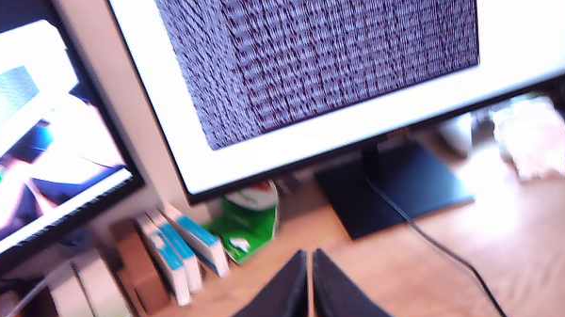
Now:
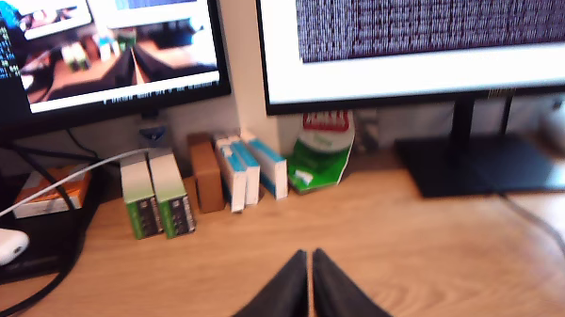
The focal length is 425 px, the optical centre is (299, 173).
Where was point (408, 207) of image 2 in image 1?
[342, 254]
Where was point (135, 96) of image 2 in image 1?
[49, 226]
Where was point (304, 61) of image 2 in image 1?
[215, 148]
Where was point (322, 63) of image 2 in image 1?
[233, 145]
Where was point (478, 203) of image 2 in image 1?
[402, 233]
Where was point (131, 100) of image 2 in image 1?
[47, 231]
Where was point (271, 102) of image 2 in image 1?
[191, 192]
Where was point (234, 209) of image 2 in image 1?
[181, 303]
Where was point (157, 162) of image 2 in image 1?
[88, 274]
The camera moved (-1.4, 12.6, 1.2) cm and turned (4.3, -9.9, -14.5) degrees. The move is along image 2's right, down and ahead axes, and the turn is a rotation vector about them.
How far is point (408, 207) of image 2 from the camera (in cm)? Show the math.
In image 1: (342, 254)
Lens distortion: small
Corrected for the turn = (342, 254) rotated by (-4.3, 9.9, 14.5) degrees = (392, 308)
Disparity in y = 308 - 207 = 101 px
Pixels from centre = 308 - 173 = 135 px
Depth = (focal length × move down - pixels from centre × move ahead) / disparity = (425 × 12.6 - 135 × 1.2) / 101 = (5355 - 162) / 101 = 5193 / 101 = 51.4 cm
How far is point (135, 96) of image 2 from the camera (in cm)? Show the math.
In image 1: (49, 226)
Lens distortion: small
Corrected for the turn = (49, 226) rotated by (-4.3, 9.9, 14.5) degrees = (129, 202)
Disparity in y = 202 - 96 = 106 px
Pixels from centre = 202 - 173 = 29 px
Depth = (focal length × move down - pixels from centre × move ahead) / disparity = (425 × 12.6 - 29 × 1.2) / 106 = (5355 - 34.8) / 106 = 5320.2 / 106 = 50.2 cm
